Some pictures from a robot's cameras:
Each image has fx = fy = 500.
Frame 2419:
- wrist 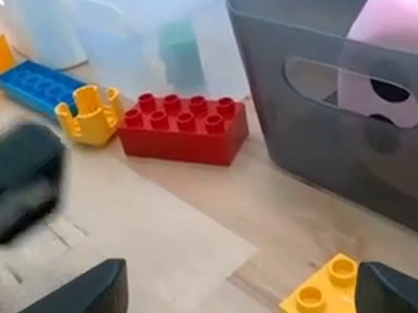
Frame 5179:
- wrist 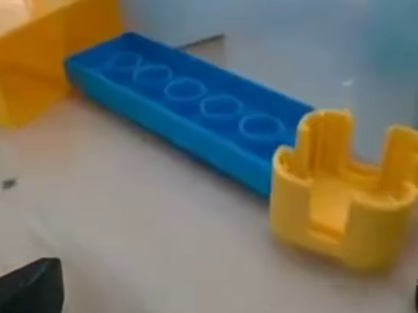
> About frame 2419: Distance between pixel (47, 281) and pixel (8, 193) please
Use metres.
0.070
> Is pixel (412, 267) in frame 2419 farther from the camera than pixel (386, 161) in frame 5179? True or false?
True
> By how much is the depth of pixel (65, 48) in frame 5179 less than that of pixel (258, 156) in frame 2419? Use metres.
0.084
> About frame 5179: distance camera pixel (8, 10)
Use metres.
0.173
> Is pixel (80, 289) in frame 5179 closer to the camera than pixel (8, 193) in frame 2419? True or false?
True
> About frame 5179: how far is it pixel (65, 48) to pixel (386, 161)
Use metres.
0.117
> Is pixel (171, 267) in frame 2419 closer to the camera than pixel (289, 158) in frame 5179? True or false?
False
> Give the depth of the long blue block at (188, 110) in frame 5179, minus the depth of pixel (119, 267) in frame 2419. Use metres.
0.049
